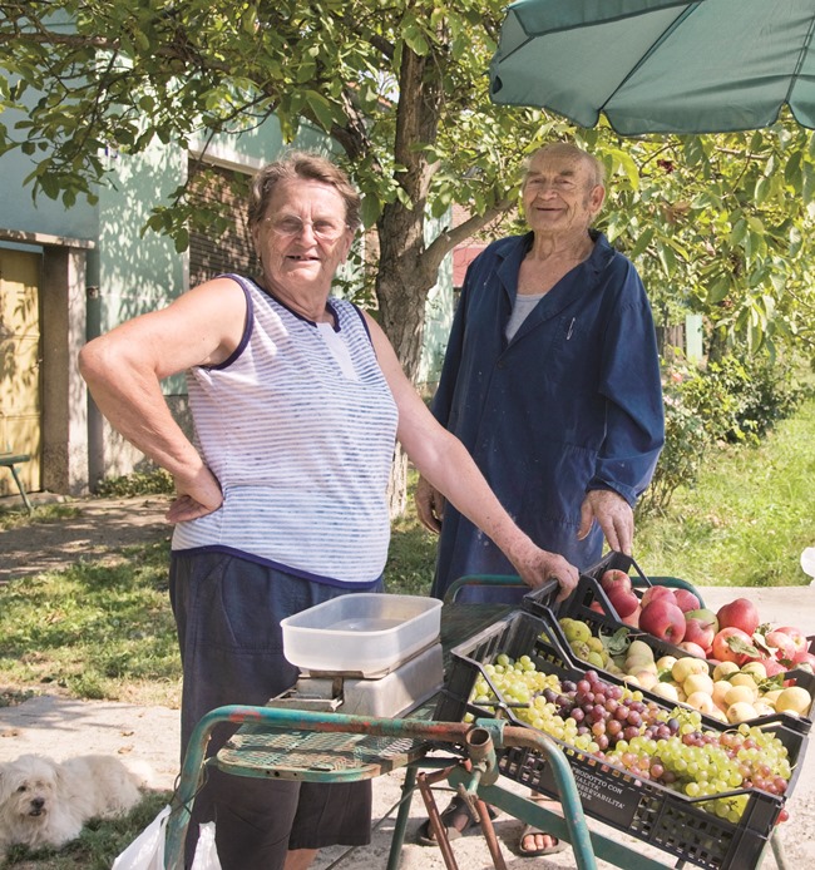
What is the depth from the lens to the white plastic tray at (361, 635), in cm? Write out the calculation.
Opposite edges: (280, 626), (440, 636)
Actual span across the view ≈ 26.8 cm
Apparent span = √((440 − 280)² + (636 − 626)²) = 160 px
Focal length ≈ 1090 px
Depth = focal length × actual span ÷ apparent span = 1090 × 26.8 ÷ 160 = 182.6 cm
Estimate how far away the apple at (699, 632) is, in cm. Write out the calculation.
Opposite edges: (705, 608), (705, 651)
Actual span across the view ≈ 10.0 cm
Apparent span = 651 − 608 = 43 px
Depth = focal length × actual span ÷ apparent span = 1090 × 10.0 ÷ 43 = 253.5 cm
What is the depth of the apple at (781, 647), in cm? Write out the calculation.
Opposite edges: (765, 643), (803, 643)
Actual span across the view ≈ 8.5 cm
Apparent span = 803 − 765 = 38 px
Depth = focal length × actual span ÷ apparent span = 1090 × 8.5 ÷ 38 = 243.8 cm
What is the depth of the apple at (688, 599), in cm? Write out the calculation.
Opposite edges: (676, 600), (699, 600)
Actual span across the view ≈ 5.6 cm
Apparent span = 699 − 676 = 23 px
Depth = focal length × actual span ÷ apparent span = 1090 × 5.6 ÷ 23 = 265.4 cm
